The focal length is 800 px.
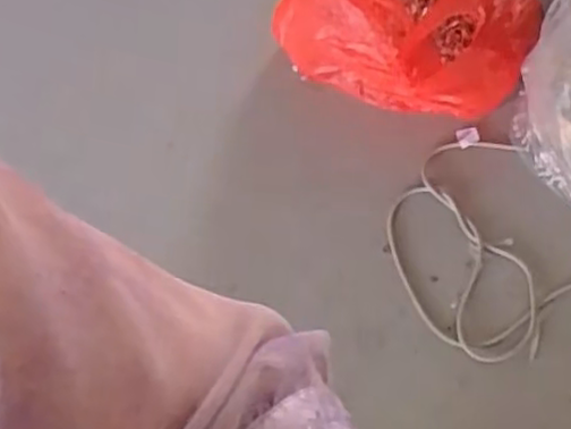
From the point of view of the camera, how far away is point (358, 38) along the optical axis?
1.128 meters

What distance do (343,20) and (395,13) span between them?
0.286ft

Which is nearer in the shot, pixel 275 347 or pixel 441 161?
pixel 275 347

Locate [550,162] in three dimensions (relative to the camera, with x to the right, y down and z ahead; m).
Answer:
(0.371, -0.070, 1.093)

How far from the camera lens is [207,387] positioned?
0.280 meters

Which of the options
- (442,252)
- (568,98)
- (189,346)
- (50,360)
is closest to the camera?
(50,360)

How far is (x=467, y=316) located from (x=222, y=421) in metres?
0.820

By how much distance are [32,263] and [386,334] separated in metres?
0.856

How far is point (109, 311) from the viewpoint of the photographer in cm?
25.9

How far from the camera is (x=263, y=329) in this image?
0.990ft

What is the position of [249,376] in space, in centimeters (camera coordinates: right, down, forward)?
(-1.1, 5.3, 28.4)

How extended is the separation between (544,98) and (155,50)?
72.3 centimetres

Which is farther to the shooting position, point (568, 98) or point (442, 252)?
point (442, 252)

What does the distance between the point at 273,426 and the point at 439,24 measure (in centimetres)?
98.1

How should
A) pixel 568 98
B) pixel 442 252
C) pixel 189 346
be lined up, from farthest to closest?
pixel 442 252 → pixel 568 98 → pixel 189 346

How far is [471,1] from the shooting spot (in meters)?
1.130

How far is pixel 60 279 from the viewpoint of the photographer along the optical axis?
0.249 m

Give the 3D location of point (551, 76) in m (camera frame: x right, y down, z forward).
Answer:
(0.346, -0.178, 1.005)

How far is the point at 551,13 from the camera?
3.321ft

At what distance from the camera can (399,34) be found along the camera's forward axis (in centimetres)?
118.6

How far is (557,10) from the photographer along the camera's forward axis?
99.6cm

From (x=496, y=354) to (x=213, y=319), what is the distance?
30.73 inches

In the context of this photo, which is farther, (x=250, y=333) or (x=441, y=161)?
(x=441, y=161)
